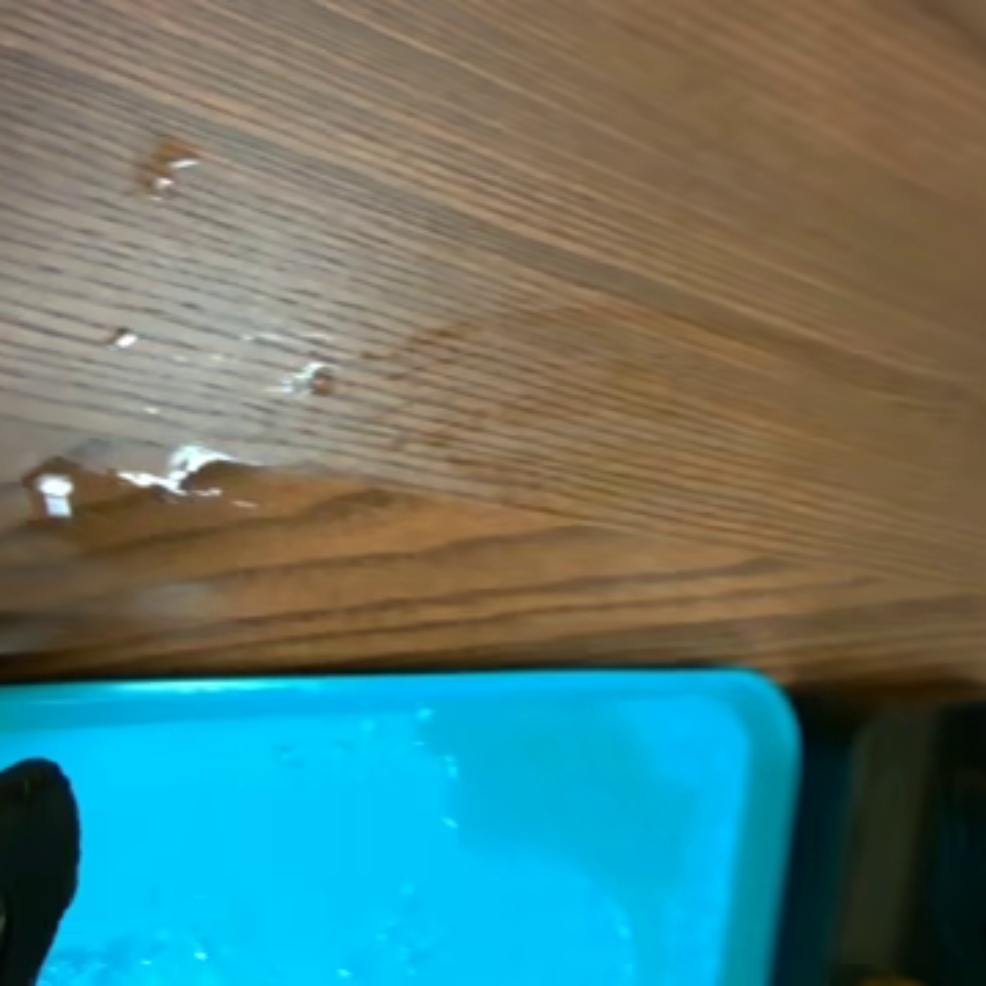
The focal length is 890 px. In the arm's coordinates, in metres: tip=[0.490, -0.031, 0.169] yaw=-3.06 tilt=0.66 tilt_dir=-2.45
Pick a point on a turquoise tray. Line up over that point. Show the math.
Turquoise tray: at (466, 831)
Where the gripper would land: (158, 559)
Error right in the picture ≈ 0.097 m
Error up in the picture ≈ -0.101 m
Picture right, in the arm's axes = (cos(yaw), sin(yaw)) = (cos(-3.06), sin(-3.06)) = (-0.997, -0.082)
Picture up, in the arm's axes = (-sin(yaw), cos(yaw)) = (0.082, -0.997)
Move = error right × picture right + error up × picture up = 0.097 × (-0.997, -0.082) + (-0.101) × (0.082, -0.997) = (-0.105, 0.093) m
New position = tip + move = (0.490, -0.031) + (-0.105, 0.093) = (0.385, 0.062) m
Length of the move = √((-0.105)² + 0.093²) = 0.140 m
Lined up already (within 0.02 m)? 0.140 ≥ 0.02, so no
